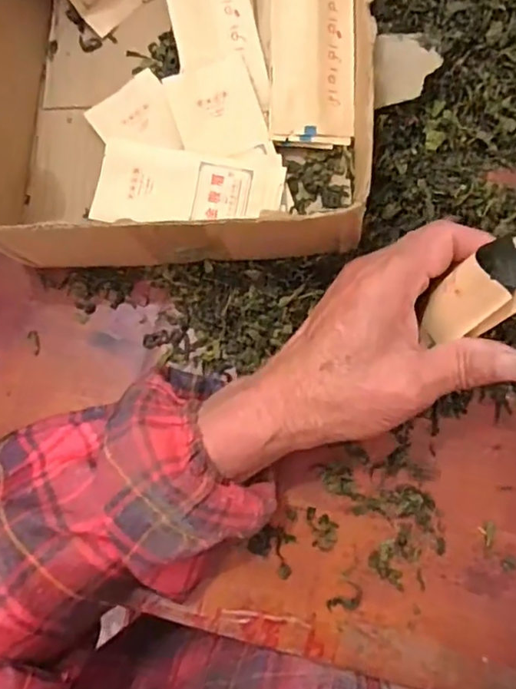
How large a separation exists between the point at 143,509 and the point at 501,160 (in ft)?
0.96

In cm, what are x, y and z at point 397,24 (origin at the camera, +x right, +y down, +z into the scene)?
(9.1, -21.0, 36.1)

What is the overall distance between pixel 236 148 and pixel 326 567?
0.813ft

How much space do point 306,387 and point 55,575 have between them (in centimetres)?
14.2

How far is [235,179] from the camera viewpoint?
13.82 inches

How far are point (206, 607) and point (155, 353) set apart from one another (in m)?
0.14

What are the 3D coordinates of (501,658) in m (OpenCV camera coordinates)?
(0.130, 0.165, 0.328)

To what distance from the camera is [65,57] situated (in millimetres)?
392

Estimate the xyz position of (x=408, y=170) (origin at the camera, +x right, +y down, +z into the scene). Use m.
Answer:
(0.093, -0.108, 0.350)

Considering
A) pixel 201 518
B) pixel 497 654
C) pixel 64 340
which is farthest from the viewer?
pixel 64 340

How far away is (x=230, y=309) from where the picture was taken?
357 mm

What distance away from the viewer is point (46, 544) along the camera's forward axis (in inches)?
11.46

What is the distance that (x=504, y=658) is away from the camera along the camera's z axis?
0.33 metres

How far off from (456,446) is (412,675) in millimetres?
121

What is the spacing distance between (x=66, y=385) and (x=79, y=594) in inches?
4.80

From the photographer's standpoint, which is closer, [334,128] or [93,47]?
[334,128]

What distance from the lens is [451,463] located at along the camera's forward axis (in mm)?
344

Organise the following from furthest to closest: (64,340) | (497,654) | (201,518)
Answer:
1. (64,340)
2. (497,654)
3. (201,518)

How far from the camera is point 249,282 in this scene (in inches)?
14.00

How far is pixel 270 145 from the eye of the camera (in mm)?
354

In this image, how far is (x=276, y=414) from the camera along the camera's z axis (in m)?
0.29

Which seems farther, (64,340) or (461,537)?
(64,340)

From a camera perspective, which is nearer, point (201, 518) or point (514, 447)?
point (201, 518)
